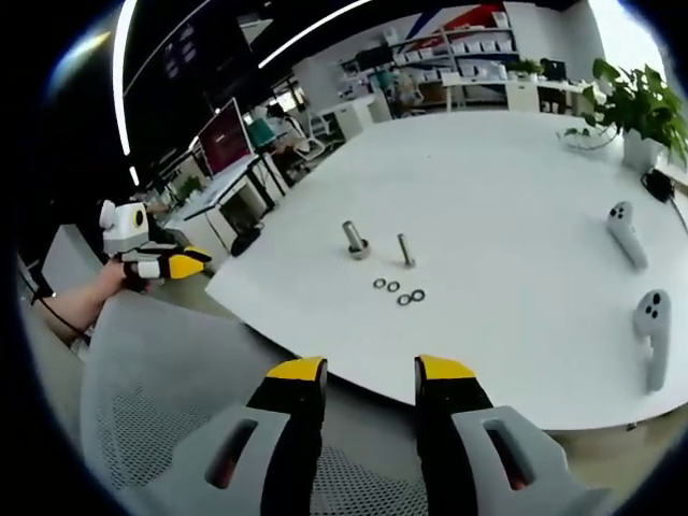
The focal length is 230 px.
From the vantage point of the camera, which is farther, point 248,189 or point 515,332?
point 248,189

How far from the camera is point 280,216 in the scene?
2.185 ft

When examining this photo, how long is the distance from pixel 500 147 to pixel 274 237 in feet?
2.251

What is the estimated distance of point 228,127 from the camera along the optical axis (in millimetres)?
631

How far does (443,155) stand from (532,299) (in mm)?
489

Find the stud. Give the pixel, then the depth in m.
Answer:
(354, 239), 0.372 m

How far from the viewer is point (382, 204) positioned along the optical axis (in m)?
0.494

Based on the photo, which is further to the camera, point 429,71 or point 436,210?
point 429,71

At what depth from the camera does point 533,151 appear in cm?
44.8

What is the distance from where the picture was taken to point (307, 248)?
0.478 metres

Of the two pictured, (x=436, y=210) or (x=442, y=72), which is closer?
(x=436, y=210)

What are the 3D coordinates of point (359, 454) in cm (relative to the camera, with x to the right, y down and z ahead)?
(-0.2, 20.9, 17.6)

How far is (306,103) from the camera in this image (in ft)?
16.345

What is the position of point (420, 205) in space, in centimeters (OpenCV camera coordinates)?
(11.9, -10.5, 44.1)

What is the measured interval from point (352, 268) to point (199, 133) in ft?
3.221

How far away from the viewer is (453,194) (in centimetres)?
43.0

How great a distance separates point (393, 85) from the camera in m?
3.330

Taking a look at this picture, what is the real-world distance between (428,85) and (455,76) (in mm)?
2490
